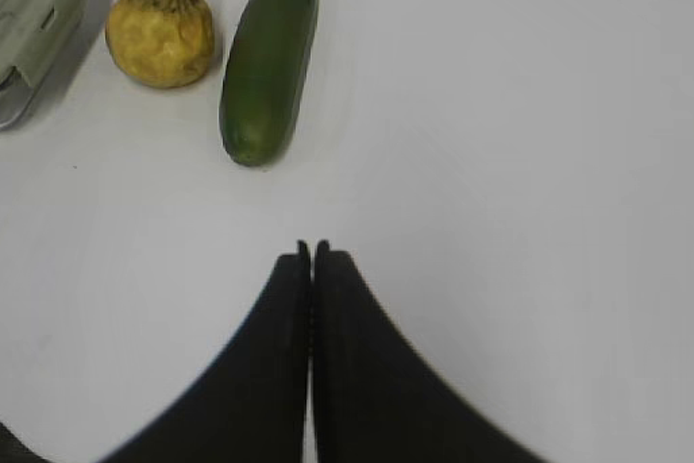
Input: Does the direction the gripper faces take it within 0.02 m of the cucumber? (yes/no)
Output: no
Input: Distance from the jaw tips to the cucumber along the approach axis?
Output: 0.297 m
